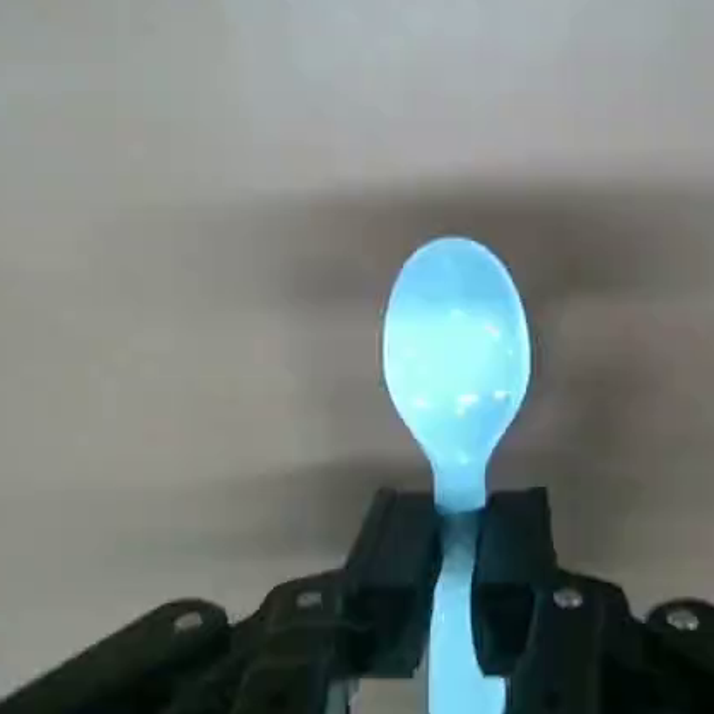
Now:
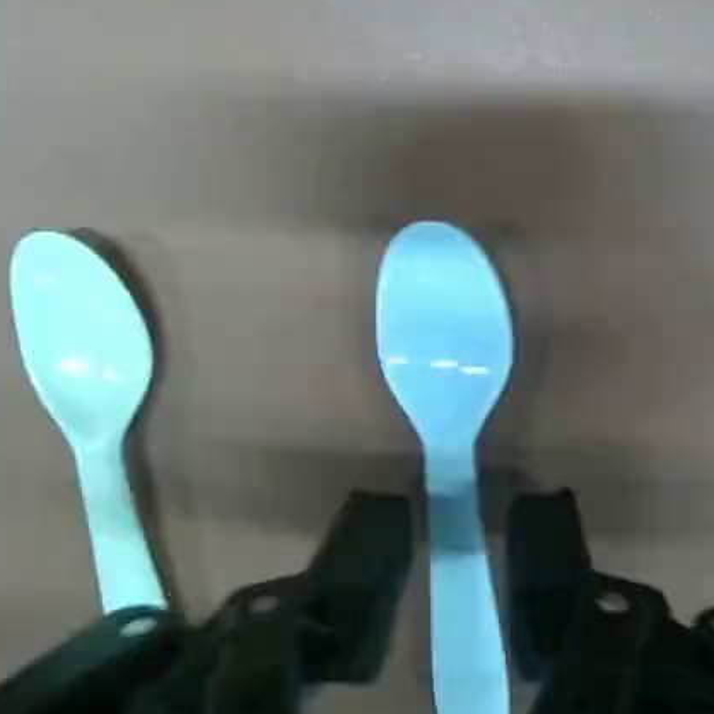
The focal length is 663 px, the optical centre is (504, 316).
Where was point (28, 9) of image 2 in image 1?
out of view
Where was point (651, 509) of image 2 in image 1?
out of view
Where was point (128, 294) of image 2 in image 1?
out of view
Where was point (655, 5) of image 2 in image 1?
out of view
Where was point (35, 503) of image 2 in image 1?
out of view
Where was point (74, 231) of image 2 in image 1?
out of view
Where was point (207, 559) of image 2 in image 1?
out of view
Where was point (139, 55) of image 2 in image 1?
out of view
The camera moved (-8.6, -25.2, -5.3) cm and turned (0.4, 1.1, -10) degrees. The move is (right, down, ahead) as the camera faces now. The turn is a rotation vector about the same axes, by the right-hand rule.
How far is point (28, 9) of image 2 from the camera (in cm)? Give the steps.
Match in image 1: out of view, so can't triangulate
Depth by eye ≈ 14.5 cm
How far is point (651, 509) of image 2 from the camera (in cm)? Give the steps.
Match in image 1: out of view, so can't triangulate
Depth by eye ≈ 17.3 cm
